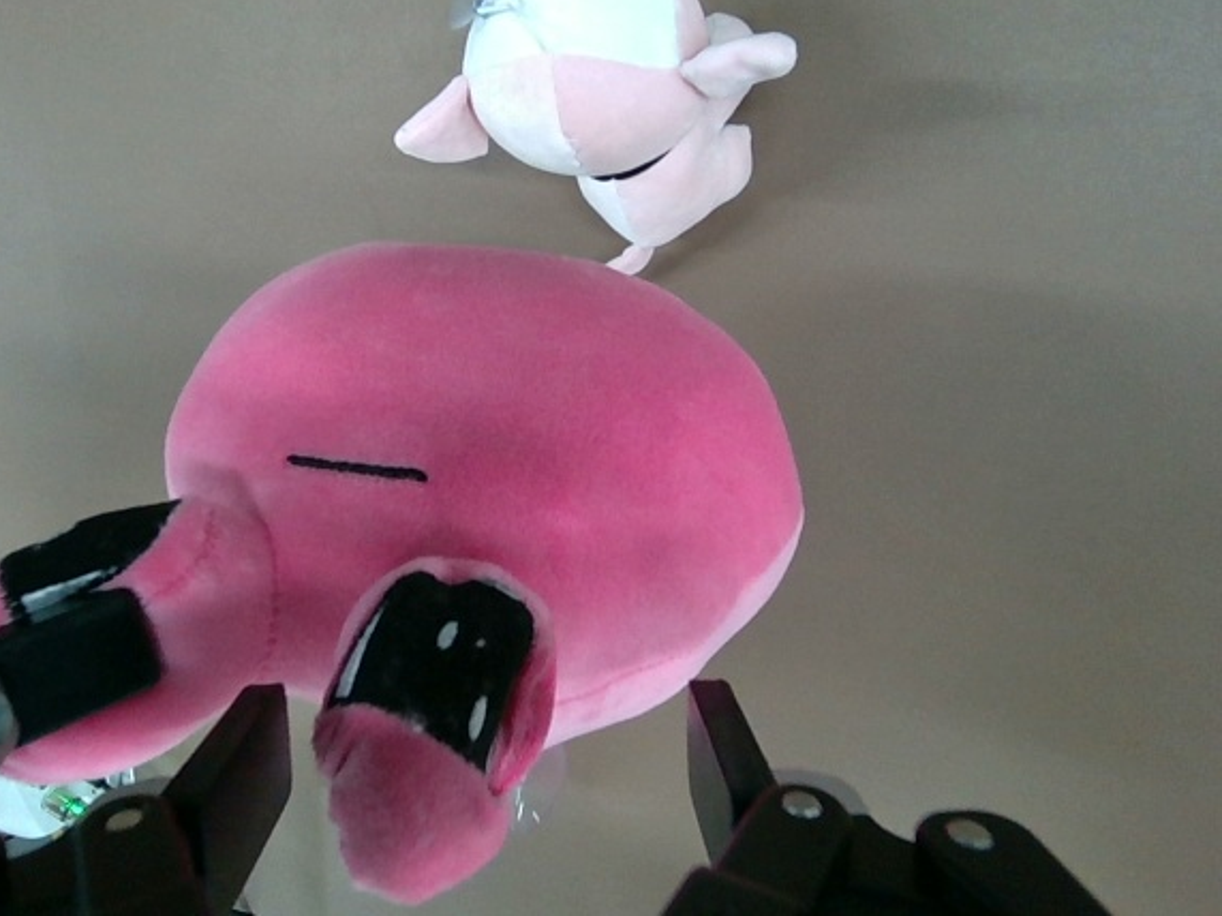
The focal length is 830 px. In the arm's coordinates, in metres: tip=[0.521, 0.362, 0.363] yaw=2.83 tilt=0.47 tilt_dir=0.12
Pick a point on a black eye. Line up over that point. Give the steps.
Black eye: at (489, 711)
Going straight down, the gripper lands at: (487, 707)
Offset right in the image ≈ 0.000 m
Offset up in the image ≈ -0.001 m
Image right, in the arm's axes = (cos(yaw), sin(yaw)) = (cos(2.83), sin(2.83)) = (-0.952, 0.307)
Image up, in the arm's axes = (-sin(yaw), cos(yaw)) = (-0.307, -0.952)
Move = offset right × image right + offset up × image up = 0.000 × (-0.952, 0.307) + (-0.001) × (-0.307, -0.952) = (0.000, 0.001) m
New position = tip + move = (0.521, 0.362) + (0.000, 0.001) = (0.521, 0.363) m
Distance to move = √(0.000² + 0.001²) = 0.001 m
Already lined up (within 0.02 m)? 0.001 < 0.02, so yes
